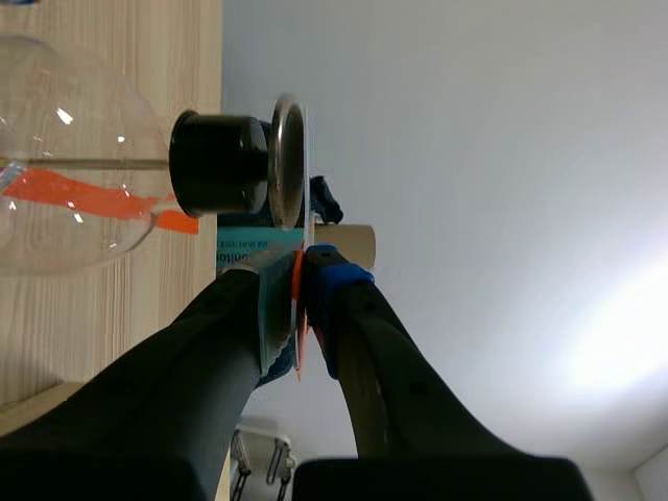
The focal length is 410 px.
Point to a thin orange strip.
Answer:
(296,276)

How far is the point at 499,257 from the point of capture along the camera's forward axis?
1.225 m

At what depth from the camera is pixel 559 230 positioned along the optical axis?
1.152m

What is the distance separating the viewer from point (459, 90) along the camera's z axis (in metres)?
0.943

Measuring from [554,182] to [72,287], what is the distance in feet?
3.643

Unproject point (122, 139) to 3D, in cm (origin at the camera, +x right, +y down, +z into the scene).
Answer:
(-7.8, -3.9, 14.5)

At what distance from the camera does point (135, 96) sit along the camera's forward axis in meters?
0.320

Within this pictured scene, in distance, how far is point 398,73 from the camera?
0.927 meters

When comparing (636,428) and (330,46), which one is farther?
(636,428)

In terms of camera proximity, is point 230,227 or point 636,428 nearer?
point 230,227

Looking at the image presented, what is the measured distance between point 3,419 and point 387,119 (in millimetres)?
932

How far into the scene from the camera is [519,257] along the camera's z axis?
48.05 inches

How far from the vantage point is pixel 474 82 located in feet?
3.058

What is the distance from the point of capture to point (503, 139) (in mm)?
1005

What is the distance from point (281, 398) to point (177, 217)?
1619mm

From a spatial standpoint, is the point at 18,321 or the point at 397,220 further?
the point at 397,220

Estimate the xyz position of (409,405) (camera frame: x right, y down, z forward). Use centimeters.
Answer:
(1.1, 2.4, 6.2)

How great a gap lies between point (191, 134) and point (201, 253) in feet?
1.143
